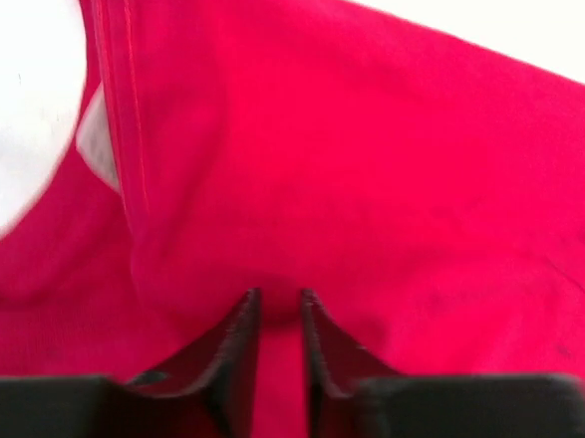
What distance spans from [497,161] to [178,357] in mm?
165

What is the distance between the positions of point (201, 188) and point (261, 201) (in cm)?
2.4

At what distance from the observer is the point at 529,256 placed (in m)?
0.188

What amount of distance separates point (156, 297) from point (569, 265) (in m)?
0.199

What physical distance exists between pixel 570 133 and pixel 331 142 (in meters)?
0.122

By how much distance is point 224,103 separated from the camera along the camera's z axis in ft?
0.503

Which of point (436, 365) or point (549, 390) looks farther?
point (436, 365)

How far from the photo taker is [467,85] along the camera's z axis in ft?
0.568

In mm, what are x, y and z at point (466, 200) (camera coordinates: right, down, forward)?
(81, -9, 178)

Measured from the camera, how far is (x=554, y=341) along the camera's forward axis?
0.195 metres

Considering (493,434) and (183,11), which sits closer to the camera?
(493,434)

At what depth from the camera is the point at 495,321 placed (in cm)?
18.8

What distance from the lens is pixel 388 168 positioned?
0.170 m

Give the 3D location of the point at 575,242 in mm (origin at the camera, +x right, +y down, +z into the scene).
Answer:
(143, 12, 190)

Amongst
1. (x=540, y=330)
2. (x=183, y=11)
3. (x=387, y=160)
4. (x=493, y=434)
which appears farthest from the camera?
(x=540, y=330)

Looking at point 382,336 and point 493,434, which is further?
point 382,336

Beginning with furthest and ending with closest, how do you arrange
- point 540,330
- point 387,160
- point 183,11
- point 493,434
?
point 540,330 > point 387,160 > point 183,11 > point 493,434

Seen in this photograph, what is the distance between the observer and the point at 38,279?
0.149 m

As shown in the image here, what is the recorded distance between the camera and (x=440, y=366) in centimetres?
18.3

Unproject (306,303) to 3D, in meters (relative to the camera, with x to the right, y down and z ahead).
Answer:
(0.005, 0.027, 0.125)

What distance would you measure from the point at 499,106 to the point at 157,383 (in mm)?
182

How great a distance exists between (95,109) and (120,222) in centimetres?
4.4

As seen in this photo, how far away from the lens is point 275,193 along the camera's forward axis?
0.160m
